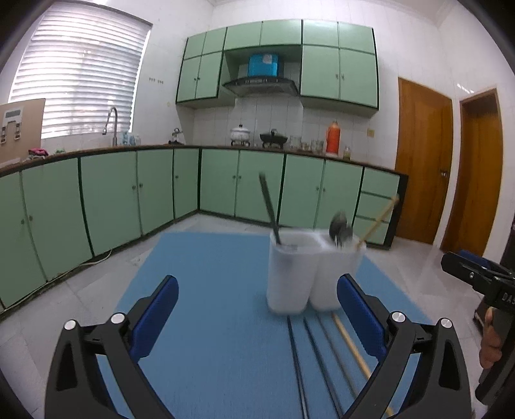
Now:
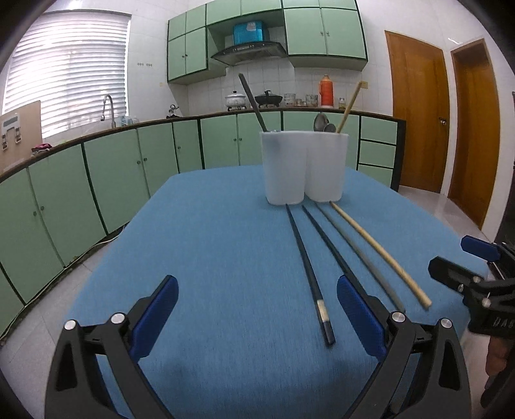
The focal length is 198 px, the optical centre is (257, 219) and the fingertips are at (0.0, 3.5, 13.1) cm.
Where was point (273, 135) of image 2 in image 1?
[287, 254]
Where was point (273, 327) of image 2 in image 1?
out of view
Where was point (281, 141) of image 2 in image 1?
[294, 260]
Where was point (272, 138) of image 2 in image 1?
[286, 256]
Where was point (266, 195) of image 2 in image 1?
[268, 298]
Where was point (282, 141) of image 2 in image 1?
[295, 259]
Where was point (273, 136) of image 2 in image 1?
[287, 255]
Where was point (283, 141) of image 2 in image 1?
[296, 259]
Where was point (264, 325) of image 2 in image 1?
out of view
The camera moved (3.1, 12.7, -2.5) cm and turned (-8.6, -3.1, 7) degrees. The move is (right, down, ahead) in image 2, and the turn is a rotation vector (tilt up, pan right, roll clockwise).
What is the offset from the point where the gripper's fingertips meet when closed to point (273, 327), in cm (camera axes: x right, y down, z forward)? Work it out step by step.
In image 1: out of view, so can't triangulate
Estimated depth ≈ 13.8 cm
Right of the camera ≈ 1.2 cm
Down from the camera ≈ 8.4 cm
Offset = (right, down, depth) - fingertips = (1.2, 8.4, 13.8) - (0.0, 3.5, 13.1) = (1.2, 4.9, 0.7) cm
Would the fingertips close on that exact spot? no
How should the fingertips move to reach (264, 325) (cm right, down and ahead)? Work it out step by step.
In image 1: out of view, so can't triangulate
Estimated depth ≈ 14.1 cm
Right of the camera ≈ 0.5 cm
Down from the camera ≈ 8.4 cm
Offset = (right, down, depth) - fingertips = (0.5, 8.4, 14.1) - (0.0, 3.5, 13.1) = (0.5, 4.9, 1.0) cm
Would the fingertips close on that exact spot? no
